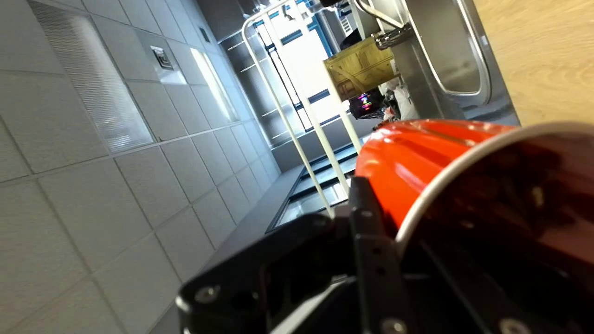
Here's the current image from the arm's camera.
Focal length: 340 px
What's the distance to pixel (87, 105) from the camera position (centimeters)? 272.9 centimeters.
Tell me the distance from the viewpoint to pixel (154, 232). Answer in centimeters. 292.3 centimeters.
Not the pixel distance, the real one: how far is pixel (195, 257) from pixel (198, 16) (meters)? 4.085 meters.
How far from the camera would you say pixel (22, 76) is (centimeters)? 227.8 centimeters.
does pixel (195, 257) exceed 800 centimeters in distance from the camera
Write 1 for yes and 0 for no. 0
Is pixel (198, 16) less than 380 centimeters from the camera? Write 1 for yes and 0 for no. 0
